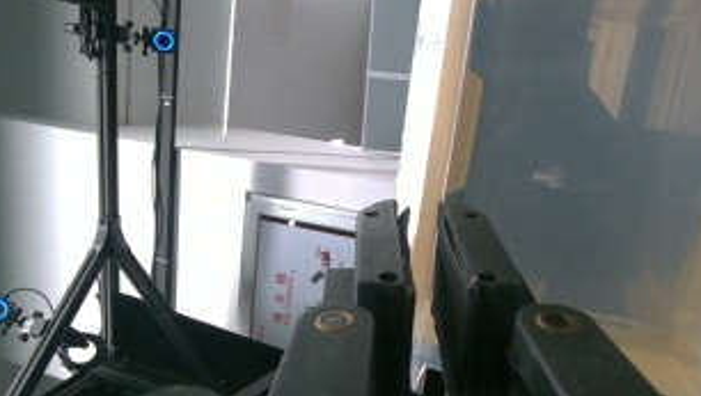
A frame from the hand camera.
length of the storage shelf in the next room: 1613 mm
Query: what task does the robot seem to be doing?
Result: it's not clear, since the gripper isn't visibly holding anything and no task is plainly under way.
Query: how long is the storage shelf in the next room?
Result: the storage shelf in the next room is 1613 mm long.
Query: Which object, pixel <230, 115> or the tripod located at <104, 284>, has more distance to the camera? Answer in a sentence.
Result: The farther one is pixel <230, 115>.
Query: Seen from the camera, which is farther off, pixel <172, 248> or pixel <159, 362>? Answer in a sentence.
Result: My answer is pixel <172, 248>.
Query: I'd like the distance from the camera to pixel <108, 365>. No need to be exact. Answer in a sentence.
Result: I'd say 5 ft.
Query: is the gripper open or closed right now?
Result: slightly open
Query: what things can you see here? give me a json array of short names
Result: ["black gripper fingers", "black tripod stand", "devices with blue glowing rings", "framed panel with red writing", "white and grey wall", "clear shiny panel"]
